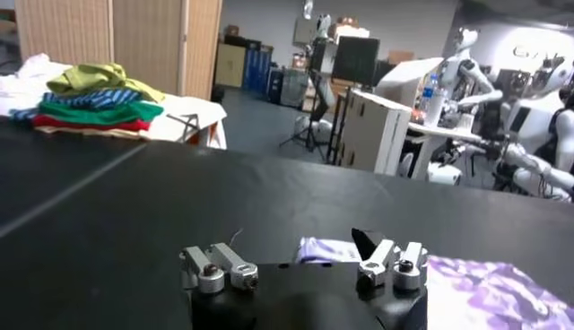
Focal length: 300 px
Straight-line distance, the shirt at (x=484, y=288) to the surface at (x=534, y=32): 7.67 meters.
Depth comparison of the shirt at (x=484, y=288) and the surface at (x=317, y=81): the farther is the surface at (x=317, y=81).
The camera sees the surface at (x=534, y=32) at a depth of 5.75 meters.
The Euclidean distance from the surface at (x=95, y=124) to the surface at (x=541, y=30) measures 7.80 meters.
The depth of the surface at (x=205, y=168) is 0.57 meters.
